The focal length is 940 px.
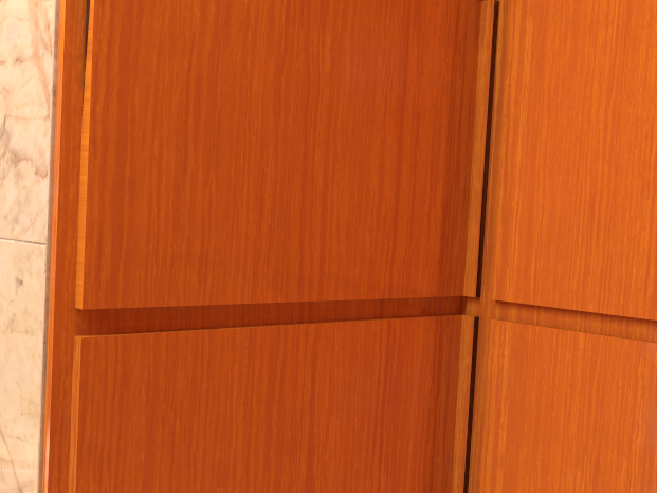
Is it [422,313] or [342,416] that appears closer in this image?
[342,416]

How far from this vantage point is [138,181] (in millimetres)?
1729

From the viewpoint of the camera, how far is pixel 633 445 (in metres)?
2.04

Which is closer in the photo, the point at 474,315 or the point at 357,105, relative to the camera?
the point at 357,105

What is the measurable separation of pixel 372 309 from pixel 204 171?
1.94 feet

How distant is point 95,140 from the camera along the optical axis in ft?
5.47

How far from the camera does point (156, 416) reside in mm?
1785

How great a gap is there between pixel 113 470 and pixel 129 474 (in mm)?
36

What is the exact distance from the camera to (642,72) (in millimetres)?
2047

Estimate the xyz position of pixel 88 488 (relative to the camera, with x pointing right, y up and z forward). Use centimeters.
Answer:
(-43, -43, 170)

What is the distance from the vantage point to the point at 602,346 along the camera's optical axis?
211 centimetres

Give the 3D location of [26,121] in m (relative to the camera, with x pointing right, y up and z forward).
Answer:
(-0.54, 0.22, 1.72)

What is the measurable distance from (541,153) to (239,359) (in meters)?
0.89

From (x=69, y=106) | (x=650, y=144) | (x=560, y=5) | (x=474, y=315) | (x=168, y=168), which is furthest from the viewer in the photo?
(x=474, y=315)

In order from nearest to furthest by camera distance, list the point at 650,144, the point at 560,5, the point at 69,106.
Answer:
the point at 69,106 → the point at 650,144 → the point at 560,5

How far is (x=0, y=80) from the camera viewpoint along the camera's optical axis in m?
1.80

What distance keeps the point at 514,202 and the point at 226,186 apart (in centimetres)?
78

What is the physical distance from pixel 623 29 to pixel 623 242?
479 millimetres

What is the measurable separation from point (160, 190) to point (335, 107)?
0.48 metres

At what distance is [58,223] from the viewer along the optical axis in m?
1.66

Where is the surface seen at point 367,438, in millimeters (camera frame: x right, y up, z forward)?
(92, -451, 2188)

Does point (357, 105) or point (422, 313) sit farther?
point (422, 313)

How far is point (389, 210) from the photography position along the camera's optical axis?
2191 mm
